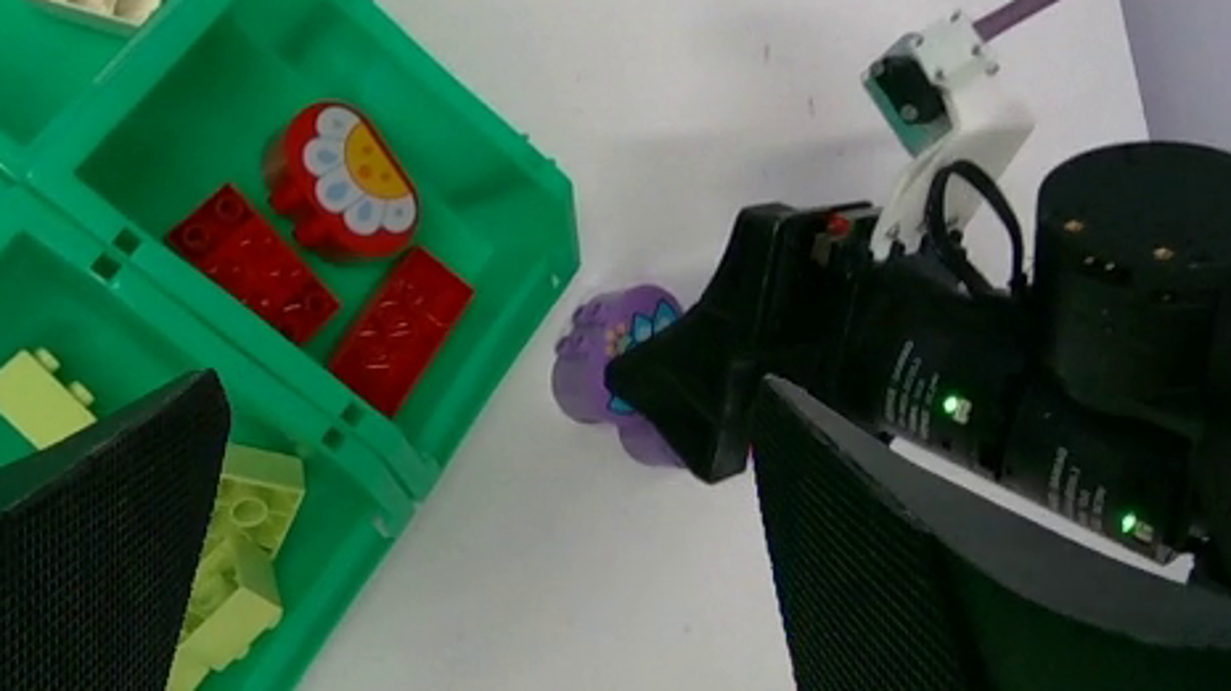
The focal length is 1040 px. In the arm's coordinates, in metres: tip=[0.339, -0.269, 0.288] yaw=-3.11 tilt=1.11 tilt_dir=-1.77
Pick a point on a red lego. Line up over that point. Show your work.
Red lego: pixel (398, 334)
Where the gripper would land: (210, 427)
Gap right in the image ≈ 0.064 m
Gap up in the image ≈ 0.036 m
Image right, in the arm's axes = (cos(yaw), sin(yaw)) = (cos(-3.11), sin(-3.11)) = (-1.000, -0.032)
Image up, in the arm's axes = (-sin(yaw), cos(yaw)) = (0.032, -1.000)
Move = gap right · image right + gap up · image up = 0.064 · (-1.000, -0.032) + 0.036 · (0.032, -1.000) = (-0.063, -0.038) m
New position = tip + move = (0.339, -0.269) + (-0.063, -0.038) = (0.276, -0.307) m
Distance to move = √((-0.063)² + (-0.038)²) = 0.074 m
Already lined up (within 0.02 m)? 0.074 ≥ 0.02, so no
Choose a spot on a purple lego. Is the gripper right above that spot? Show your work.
Purple lego: pixel (626, 316)
Where the gripper would land: (210, 427)
Gap right in the image ≈ 0.164 m
Gap up in the image ≈ 0.050 m
Image right, in the arm's axes = (cos(yaw), sin(yaw)) = (cos(-3.11), sin(-3.11)) = (-1.000, -0.032)
Image up, in the arm's axes = (-sin(yaw), cos(yaw)) = (0.032, -1.000)
Move = gap right · image right + gap up · image up = 0.164 · (-1.000, -0.032) + 0.050 · (0.032, -1.000) = (-0.162, -0.055) m
New position = tip + move = (0.339, -0.269) + (-0.162, -0.055) = (0.177, -0.324) m
Distance to move = √((-0.162)² + (-0.055)²) = 0.171 m
Lined up (within 0.02 m)? 0.171 ≥ 0.02, so no
